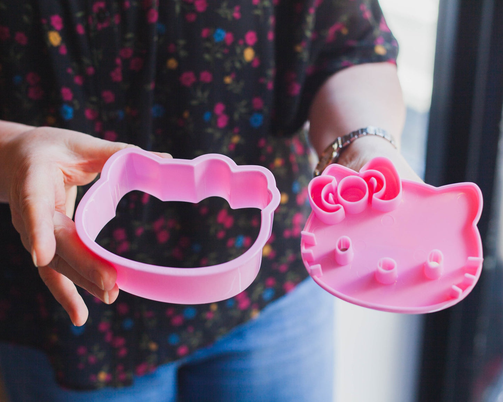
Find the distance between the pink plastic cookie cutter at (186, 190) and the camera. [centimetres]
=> 44.7 centimetres.
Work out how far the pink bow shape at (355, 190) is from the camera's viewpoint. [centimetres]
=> 42.8 centimetres.
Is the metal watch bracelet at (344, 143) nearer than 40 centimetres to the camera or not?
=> No.
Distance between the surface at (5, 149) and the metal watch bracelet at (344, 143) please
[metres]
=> 0.221 metres.
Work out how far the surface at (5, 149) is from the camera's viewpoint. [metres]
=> 0.448 metres.
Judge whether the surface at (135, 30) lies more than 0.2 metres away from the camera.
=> Yes.
